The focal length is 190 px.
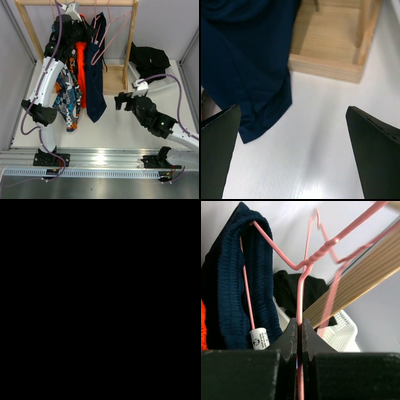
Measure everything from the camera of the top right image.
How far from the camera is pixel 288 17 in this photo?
41.9cm

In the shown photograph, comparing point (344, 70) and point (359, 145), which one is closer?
point (359, 145)

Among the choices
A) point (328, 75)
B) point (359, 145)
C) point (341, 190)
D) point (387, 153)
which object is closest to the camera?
point (387, 153)

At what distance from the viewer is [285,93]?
44.5 centimetres

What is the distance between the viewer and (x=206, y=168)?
0.10 meters

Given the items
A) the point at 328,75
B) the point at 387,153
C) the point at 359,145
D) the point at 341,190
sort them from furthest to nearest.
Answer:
the point at 328,75 → the point at 341,190 → the point at 359,145 → the point at 387,153

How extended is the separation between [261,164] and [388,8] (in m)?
0.50

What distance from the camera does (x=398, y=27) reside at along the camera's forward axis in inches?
18.68

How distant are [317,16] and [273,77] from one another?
27.0 centimetres

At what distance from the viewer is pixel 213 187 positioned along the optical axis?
0.10 meters

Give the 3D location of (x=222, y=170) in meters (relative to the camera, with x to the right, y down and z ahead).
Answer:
(-0.050, 0.045, 0.116)

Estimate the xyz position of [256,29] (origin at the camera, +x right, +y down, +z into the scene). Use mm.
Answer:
(-80, -130, 336)

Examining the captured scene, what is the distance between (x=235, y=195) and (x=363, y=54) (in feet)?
1.33

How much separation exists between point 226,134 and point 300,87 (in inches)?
13.70

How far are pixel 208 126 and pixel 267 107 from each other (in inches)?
12.90

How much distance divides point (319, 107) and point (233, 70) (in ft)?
0.68

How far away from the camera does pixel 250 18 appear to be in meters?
0.31

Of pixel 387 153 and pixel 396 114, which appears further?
pixel 396 114

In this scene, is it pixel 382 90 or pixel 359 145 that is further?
pixel 382 90

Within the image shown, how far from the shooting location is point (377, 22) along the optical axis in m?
0.50

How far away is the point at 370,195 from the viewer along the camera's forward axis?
112mm

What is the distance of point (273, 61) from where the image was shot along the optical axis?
394mm

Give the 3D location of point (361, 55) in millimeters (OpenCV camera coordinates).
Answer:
(132, -98, 410)
